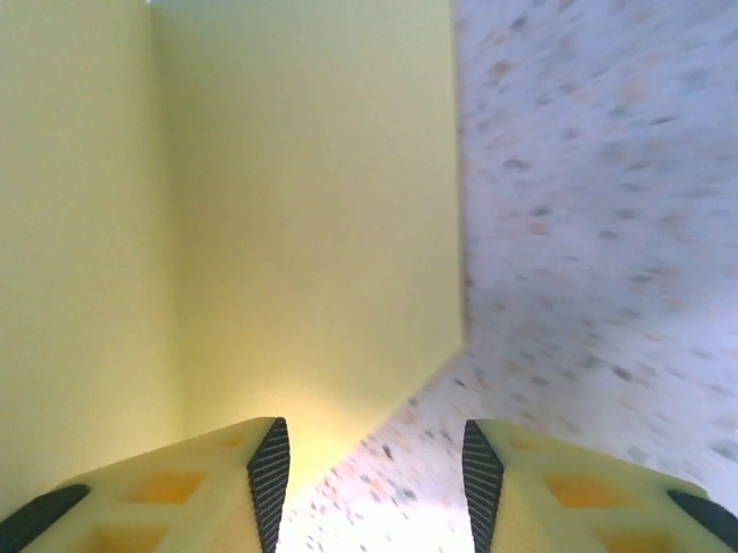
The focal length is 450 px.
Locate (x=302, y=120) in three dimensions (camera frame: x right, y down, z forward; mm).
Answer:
(-16, -38, 108)

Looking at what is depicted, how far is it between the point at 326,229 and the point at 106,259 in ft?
0.165

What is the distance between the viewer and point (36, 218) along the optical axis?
3.22 inches

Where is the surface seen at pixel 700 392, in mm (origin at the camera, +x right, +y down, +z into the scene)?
(60, 21, 81)

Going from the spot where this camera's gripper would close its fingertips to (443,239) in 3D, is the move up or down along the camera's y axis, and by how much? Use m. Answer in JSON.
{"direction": "up", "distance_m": 0.042}

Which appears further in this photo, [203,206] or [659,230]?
[203,206]

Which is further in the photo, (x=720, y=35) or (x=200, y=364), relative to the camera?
(x=200, y=364)

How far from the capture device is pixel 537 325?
0.093 m

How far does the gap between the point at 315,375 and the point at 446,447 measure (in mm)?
38

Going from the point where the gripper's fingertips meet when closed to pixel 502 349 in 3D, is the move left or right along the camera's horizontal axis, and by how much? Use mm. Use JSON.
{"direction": "right", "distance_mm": 28}

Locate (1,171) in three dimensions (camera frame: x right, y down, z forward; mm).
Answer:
(-63, -18, 76)

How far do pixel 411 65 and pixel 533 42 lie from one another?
2.5 centimetres

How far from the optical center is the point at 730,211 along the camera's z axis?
75mm

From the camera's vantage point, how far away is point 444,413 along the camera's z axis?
10.7 cm

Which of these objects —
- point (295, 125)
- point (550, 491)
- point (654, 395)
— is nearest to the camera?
point (550, 491)

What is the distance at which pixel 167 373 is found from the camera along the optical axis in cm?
12.1

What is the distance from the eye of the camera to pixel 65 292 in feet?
0.286

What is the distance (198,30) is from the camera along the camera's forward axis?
117mm

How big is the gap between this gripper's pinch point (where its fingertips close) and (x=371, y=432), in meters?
0.026

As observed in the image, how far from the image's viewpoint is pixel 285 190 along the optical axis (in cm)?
11.3

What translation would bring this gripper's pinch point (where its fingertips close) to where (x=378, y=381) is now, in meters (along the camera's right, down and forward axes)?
(0.001, -0.008, 0.020)

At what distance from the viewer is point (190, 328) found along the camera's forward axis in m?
0.129

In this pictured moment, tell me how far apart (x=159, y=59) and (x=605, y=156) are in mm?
116

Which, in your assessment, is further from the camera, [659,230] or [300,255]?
[300,255]

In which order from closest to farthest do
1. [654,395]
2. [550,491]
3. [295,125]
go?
[550,491], [654,395], [295,125]

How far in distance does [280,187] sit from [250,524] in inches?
2.95

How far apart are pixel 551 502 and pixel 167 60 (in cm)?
13.5
